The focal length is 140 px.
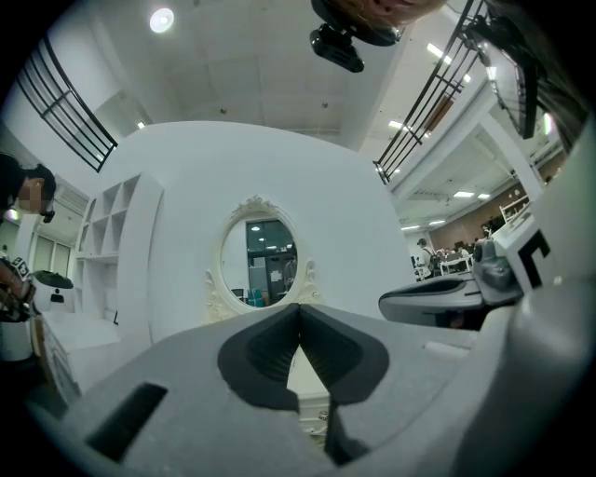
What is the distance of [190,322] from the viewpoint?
64.4 cm

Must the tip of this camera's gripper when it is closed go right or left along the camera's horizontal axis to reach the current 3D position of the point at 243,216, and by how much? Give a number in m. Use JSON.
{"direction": "left", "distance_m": 0.360}

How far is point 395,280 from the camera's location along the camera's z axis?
812 mm

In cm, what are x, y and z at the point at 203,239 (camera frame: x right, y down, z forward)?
(-61.4, 1.8, 81.1)

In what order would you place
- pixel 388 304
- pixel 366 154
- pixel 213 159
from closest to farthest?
1. pixel 388 304
2. pixel 213 159
3. pixel 366 154

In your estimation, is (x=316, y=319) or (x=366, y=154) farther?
(x=366, y=154)

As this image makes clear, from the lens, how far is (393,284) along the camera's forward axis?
2.635ft

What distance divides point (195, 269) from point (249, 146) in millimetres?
1090

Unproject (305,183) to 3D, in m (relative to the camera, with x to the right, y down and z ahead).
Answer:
(0.057, -0.400, 0.994)

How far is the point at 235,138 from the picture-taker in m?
1.13

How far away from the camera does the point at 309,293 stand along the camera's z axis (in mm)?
723

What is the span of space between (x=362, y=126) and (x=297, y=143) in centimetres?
438.0

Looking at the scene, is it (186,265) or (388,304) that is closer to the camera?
(388,304)

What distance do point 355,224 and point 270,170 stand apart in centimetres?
74.4

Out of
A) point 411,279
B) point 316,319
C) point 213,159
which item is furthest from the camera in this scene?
point 213,159

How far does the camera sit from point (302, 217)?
0.90m

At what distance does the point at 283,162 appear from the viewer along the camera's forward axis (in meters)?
1.05

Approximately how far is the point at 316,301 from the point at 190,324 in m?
0.77

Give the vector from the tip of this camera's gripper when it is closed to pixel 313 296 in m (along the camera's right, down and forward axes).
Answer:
(0.074, 0.268, 0.610)

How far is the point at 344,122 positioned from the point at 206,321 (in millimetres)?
6364

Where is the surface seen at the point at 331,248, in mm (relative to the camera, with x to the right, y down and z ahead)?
(209, 69, 852)

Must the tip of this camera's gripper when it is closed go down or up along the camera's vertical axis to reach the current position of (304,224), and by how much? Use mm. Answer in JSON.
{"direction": "up", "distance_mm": 131}

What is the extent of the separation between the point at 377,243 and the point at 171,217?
4.954 feet

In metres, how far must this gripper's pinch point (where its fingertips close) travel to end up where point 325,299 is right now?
0.72

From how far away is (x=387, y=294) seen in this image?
135 mm

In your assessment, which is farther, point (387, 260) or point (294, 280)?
point (387, 260)

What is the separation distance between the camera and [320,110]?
3.86 metres
